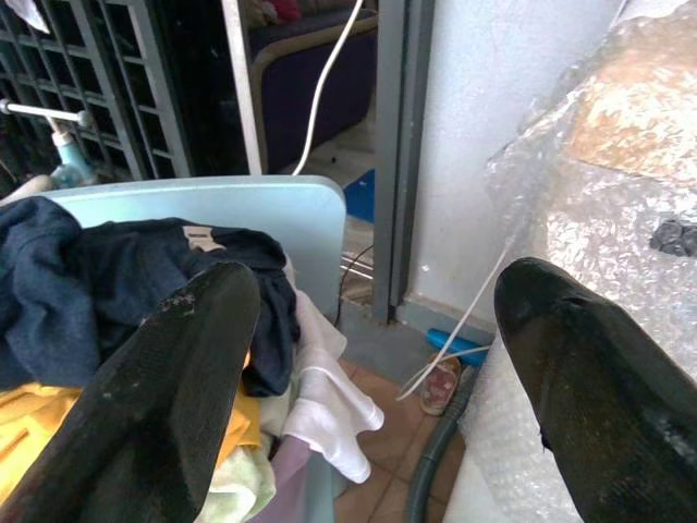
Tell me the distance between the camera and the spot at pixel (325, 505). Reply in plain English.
It's 20.6 inches away.
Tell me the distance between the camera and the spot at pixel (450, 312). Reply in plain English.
It's 38.2 inches away.
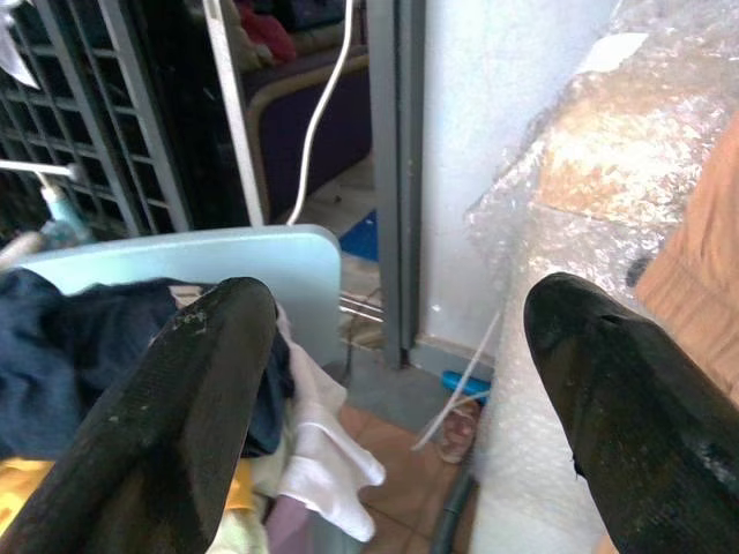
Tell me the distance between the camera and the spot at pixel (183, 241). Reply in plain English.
It's 19.0 inches away.
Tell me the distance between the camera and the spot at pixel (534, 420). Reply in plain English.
It's 11.8 inches away.
